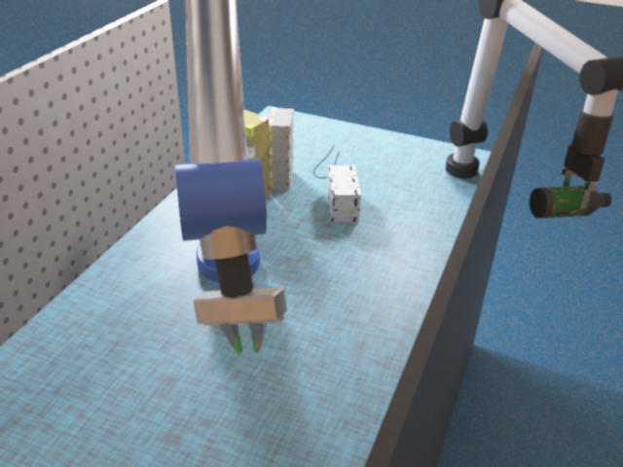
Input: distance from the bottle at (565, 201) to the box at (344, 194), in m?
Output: Roughly 0.46 meters.
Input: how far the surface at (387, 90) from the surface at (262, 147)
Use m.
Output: Roughly 2.52 meters.
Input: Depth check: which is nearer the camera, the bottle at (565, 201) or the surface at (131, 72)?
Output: The bottle at (565, 201).
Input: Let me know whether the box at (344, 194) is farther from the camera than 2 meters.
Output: No.
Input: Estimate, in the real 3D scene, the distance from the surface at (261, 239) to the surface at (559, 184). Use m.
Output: Roughly 2.05 meters.
